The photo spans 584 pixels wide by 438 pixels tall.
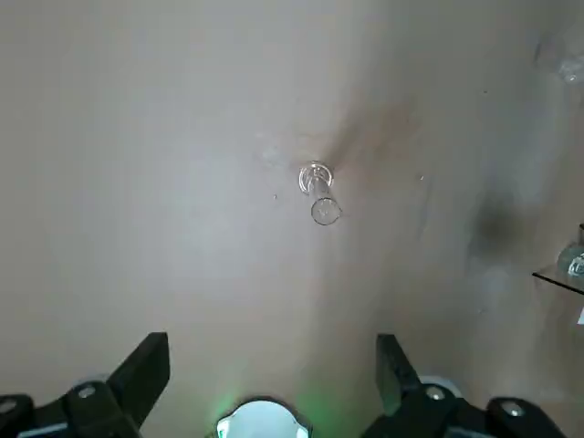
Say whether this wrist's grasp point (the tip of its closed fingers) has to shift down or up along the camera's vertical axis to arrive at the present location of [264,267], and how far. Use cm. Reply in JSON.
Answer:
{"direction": "down", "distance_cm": 2.9}

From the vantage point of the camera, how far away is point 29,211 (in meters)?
0.622

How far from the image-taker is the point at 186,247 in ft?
2.093

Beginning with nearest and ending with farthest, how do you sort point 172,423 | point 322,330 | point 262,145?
1. point 262,145
2. point 322,330
3. point 172,423

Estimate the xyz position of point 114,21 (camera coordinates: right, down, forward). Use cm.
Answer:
(-27.6, -31.2, 54.0)

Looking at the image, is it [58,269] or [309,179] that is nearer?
[309,179]

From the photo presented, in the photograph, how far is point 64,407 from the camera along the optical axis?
9.2 cm

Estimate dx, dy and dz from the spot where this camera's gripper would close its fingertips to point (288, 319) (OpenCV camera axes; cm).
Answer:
(-0.1, 13.2, 51.9)

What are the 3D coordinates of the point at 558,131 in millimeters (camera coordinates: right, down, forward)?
(437, -152, 578)

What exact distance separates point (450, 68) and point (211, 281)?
1.776 feet

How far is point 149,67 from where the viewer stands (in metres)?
0.557

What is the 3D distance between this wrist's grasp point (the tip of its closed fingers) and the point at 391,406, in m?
0.056

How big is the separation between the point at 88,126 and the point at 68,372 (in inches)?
19.55

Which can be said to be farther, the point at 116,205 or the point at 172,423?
the point at 172,423

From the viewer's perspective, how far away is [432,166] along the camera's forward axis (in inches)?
23.43

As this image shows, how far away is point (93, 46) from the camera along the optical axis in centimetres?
54.9

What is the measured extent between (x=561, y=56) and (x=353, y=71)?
1.061 ft

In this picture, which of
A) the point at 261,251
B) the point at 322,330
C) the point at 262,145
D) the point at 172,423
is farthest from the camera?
the point at 172,423

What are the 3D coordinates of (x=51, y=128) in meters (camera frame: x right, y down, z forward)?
(-0.403, -0.160, 0.583)

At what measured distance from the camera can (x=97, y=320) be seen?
2.233 ft

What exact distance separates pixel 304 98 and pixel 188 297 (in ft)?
1.356

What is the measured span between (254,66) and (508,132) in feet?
1.407

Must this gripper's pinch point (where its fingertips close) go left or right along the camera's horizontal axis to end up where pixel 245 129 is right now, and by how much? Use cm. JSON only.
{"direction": "left", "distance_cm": 7.0}

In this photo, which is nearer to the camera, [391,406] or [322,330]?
[391,406]

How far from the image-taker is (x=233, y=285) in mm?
657

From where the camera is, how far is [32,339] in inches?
27.29

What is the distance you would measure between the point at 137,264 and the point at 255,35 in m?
0.443
